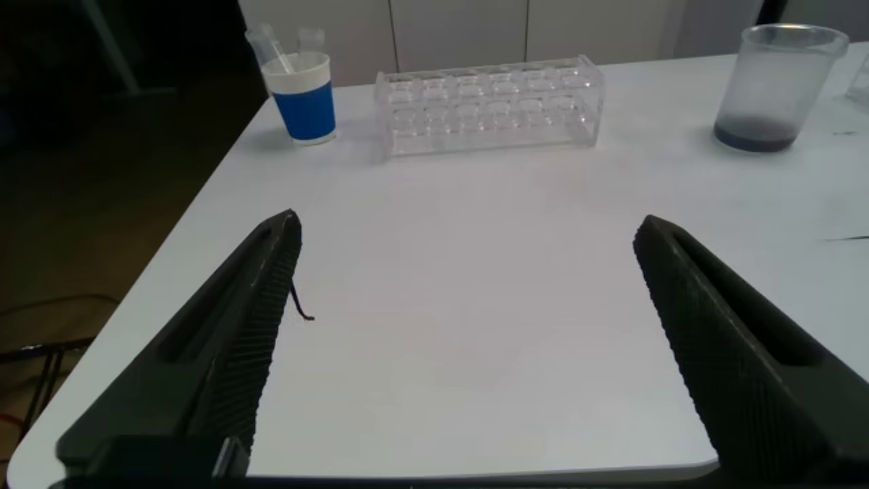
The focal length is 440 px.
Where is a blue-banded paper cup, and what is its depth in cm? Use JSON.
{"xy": [300, 88], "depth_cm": 49.1}
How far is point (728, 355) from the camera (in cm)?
8.0
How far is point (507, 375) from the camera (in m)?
0.278
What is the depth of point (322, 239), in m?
0.397
